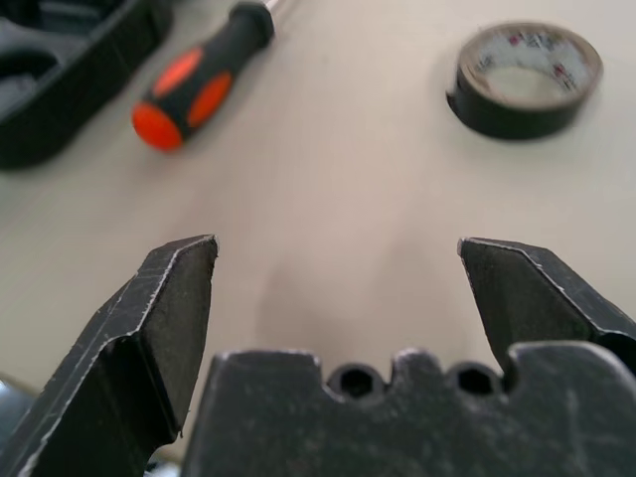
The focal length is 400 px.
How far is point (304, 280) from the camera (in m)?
0.13
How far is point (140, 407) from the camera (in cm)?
6.2
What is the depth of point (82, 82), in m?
0.17
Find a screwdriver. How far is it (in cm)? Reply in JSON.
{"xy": [186, 94], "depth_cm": 15.4}
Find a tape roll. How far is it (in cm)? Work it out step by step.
Position in the image: (504, 111)
Opposite edges: (458, 62), (586, 99)
Size in pixels = √((586 − 458)² + (99 − 62)²) = 133 px
Physical size ≈ 4.9 cm
Depth = focal length × physical size / size in pixels = 400 × 4.9 / 133 = 14.7 cm
